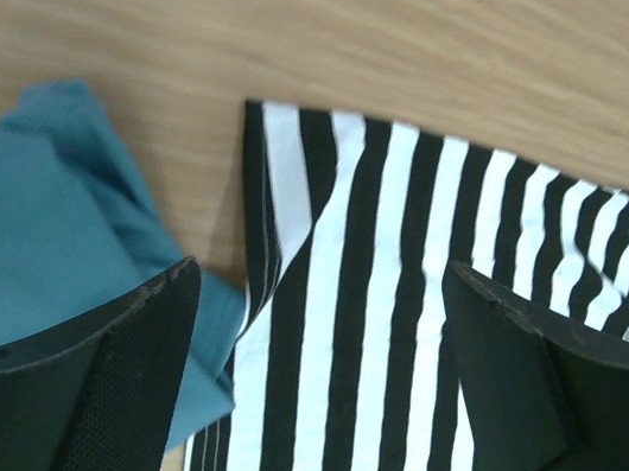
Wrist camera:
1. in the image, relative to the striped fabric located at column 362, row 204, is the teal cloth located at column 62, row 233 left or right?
left
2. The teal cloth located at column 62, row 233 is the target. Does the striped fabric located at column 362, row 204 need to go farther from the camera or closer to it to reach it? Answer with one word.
closer
